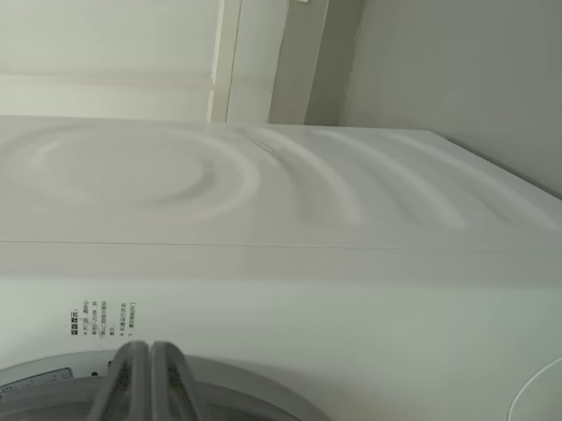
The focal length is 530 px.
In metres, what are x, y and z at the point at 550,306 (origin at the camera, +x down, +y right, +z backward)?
(0.072, 0.191, -0.437)

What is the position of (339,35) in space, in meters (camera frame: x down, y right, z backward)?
(-0.319, 0.099, -1.075)

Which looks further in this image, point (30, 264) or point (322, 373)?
point (322, 373)

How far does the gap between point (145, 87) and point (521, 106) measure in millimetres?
729

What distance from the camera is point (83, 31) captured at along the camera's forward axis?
1.069m

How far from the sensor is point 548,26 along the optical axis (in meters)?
0.673

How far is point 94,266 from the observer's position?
1.088 ft

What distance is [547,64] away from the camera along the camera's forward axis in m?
0.671

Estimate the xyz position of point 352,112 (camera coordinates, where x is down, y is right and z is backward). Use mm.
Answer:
(-184, 130, -1108)

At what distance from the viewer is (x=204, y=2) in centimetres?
111.8

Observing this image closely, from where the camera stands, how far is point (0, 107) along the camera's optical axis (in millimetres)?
1072

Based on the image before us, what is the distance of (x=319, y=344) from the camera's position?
1.289 ft

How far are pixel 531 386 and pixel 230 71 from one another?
84.1 cm

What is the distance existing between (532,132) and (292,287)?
0.432m

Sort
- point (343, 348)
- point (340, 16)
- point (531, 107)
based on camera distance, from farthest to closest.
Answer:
point (340, 16), point (531, 107), point (343, 348)

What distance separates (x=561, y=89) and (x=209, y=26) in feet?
2.303

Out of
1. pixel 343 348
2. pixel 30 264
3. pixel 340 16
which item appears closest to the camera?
pixel 30 264

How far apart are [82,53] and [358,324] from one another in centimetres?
93.4

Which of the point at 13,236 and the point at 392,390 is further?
the point at 392,390

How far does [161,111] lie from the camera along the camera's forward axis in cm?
117.6

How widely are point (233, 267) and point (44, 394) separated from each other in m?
0.154

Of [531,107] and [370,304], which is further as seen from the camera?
[531,107]

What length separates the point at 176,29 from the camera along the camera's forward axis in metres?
1.123
